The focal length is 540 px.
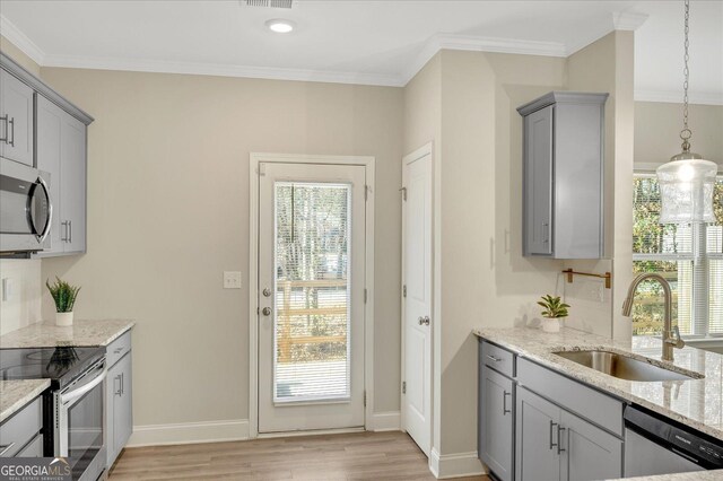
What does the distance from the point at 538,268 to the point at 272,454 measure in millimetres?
2194

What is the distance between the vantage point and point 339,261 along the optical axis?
163 inches

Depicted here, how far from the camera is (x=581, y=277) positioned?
336 centimetres

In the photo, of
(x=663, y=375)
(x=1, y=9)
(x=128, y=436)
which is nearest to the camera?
(x=663, y=375)

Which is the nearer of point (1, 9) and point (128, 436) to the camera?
point (1, 9)

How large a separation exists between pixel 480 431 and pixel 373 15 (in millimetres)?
2602

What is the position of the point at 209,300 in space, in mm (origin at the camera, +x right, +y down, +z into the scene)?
(-1114, 443, 3965)

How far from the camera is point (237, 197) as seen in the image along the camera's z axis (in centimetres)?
401

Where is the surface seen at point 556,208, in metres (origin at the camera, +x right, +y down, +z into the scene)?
(1.14, -0.19, 3.16)

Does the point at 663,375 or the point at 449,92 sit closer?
the point at 663,375

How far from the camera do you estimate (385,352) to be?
4.21 meters

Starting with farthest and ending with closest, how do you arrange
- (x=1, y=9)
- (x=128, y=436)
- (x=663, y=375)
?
(x=128, y=436) → (x=1, y=9) → (x=663, y=375)

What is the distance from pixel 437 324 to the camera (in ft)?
11.3

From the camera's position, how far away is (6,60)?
2.54 metres

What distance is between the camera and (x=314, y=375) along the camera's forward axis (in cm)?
410

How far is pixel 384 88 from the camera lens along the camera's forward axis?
4.22 m

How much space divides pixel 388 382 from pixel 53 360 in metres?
2.38

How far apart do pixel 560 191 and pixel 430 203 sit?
0.82m

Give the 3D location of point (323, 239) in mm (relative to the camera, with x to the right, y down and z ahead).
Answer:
(-288, -4, 4121)

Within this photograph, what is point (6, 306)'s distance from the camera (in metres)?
3.23

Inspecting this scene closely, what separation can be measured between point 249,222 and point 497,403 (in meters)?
2.13

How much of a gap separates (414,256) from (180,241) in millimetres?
1705
